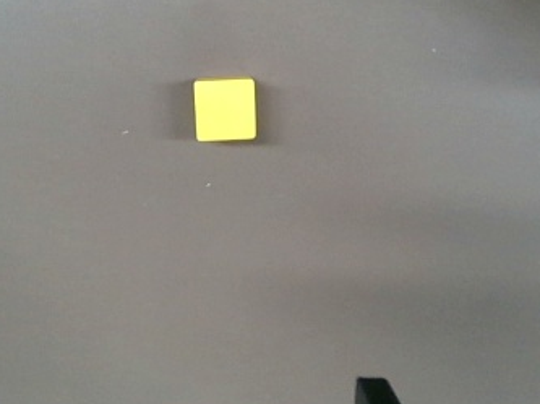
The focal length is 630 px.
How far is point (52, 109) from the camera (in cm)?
57.0
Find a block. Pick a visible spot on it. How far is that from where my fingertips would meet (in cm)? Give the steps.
Where the fingertips would meet: at (176, 393), depth ≈ 16.4 cm
Block: at (224, 111), depth ≈ 51.5 cm
Ahead = object depth − fingertip depth = 51.5 − 16.4 = 35.1 cm
Right of the fingertips ≈ 1.6 cm
Down from the fingertips ≈ -10.4 cm
Straight-line distance = √(ahead² + right² + down²) = √(35.1² + 1.6² + (-10.4)²) = 36.6 cm
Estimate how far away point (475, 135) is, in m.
0.568
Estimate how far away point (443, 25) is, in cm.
55.0
